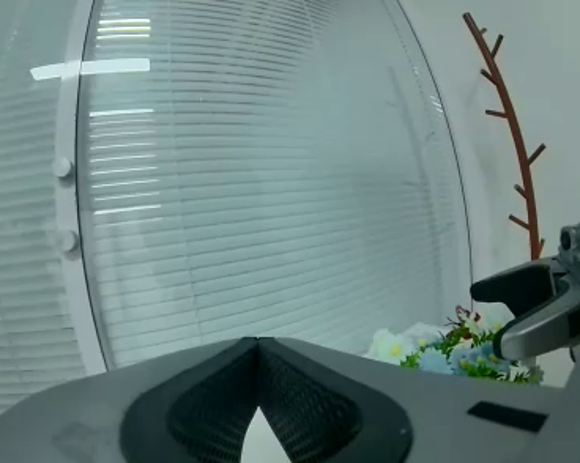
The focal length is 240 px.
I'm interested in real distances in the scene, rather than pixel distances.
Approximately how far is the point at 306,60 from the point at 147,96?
339 mm

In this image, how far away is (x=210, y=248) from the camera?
35.3cm

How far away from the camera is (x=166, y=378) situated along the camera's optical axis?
0.208 ft

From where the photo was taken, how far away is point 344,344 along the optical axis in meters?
0.48

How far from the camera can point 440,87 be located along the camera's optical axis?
26.69 inches

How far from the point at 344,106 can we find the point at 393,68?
28.4cm

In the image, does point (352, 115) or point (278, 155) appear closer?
point (278, 155)

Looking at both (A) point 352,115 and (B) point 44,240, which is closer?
(B) point 44,240

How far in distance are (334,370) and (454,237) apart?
799mm

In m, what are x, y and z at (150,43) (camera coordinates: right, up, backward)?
(-0.229, 0.329, -0.297)

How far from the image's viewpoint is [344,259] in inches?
18.85

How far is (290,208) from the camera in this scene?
421 millimetres

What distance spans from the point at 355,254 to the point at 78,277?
0.49 m

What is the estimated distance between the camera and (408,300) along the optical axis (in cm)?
57.6

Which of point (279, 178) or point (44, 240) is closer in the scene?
point (44, 240)

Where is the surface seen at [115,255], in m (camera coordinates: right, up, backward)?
(-0.247, -0.038, -0.283)

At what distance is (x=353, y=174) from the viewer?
0.49 meters
